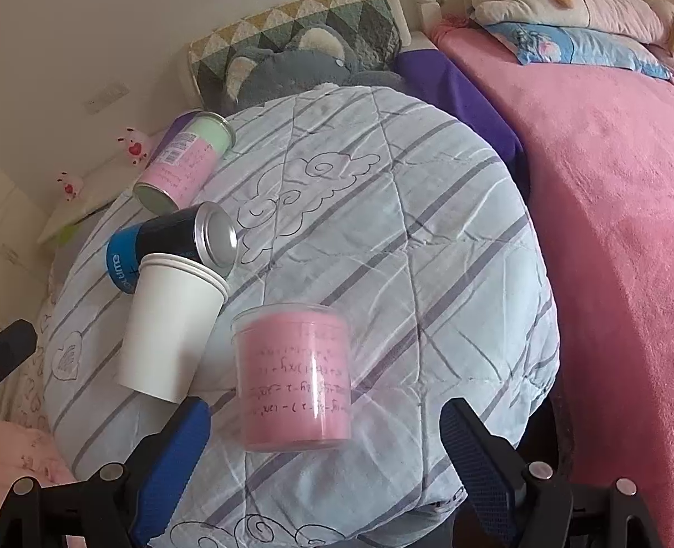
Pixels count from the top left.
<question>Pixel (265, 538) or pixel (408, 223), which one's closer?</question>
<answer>Measured from the camera, the closer of pixel (408, 223) and pixel (265, 538) is pixel (265, 538).</answer>
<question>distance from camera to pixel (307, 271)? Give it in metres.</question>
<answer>The camera is separated from pixel (307, 271) by 0.256 metres.</answer>
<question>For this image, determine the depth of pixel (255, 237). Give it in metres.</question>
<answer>The distance from the camera to pixel (255, 237) is 0.300 metres.</answer>
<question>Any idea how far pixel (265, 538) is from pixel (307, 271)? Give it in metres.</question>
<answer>The distance from pixel (265, 538) to pixel (307, 271) is 0.188 metres.</answer>
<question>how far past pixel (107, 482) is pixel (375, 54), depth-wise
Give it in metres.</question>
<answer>The difference in camera distance, pixel (375, 54) minus pixel (107, 482), is 0.821 metres.</answer>
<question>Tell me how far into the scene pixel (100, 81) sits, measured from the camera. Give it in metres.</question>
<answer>The camera is separated from pixel (100, 81) by 1.037 metres.</answer>
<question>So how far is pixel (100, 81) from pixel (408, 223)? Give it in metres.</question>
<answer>The distance from pixel (100, 81) to pixel (408, 223) is 1.542 metres.</answer>
